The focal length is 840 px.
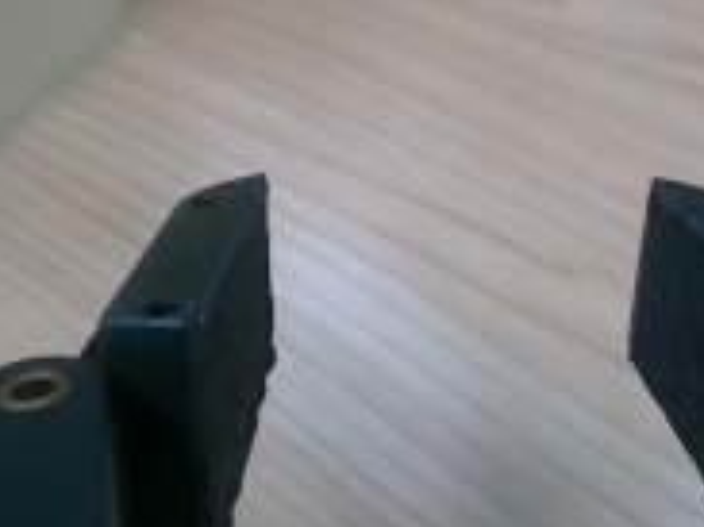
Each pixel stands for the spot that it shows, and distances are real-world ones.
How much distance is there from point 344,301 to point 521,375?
0.142ft

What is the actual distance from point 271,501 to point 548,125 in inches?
4.90

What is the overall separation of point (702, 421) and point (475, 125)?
150 millimetres

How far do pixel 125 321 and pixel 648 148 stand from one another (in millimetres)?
186

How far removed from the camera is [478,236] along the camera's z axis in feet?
0.677

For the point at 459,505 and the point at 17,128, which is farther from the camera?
the point at 17,128

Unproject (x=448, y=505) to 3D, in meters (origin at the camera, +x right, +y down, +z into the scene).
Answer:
(0.019, 0.048, 0.170)

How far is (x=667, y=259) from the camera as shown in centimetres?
9.4

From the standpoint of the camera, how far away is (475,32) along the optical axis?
0.248m

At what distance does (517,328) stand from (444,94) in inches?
2.99

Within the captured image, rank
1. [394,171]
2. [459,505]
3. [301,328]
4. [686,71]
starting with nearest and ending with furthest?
[459,505]
[301,328]
[394,171]
[686,71]

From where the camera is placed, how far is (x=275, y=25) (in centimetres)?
24.9

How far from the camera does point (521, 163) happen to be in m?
0.220

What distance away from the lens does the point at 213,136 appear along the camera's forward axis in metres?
0.223

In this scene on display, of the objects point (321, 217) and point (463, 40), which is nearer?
point (321, 217)

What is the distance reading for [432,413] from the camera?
181 mm

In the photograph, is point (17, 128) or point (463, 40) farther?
point (463, 40)

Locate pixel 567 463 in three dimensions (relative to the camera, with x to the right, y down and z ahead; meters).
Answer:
(0.045, 0.041, 0.175)

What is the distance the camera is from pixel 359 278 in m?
0.199

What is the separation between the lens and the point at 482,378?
7.29 inches

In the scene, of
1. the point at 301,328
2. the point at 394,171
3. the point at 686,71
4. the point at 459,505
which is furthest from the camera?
the point at 686,71

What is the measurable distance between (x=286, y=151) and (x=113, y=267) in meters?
0.054

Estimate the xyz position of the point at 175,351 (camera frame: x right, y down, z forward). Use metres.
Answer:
(-0.015, 0.007, 0.072)
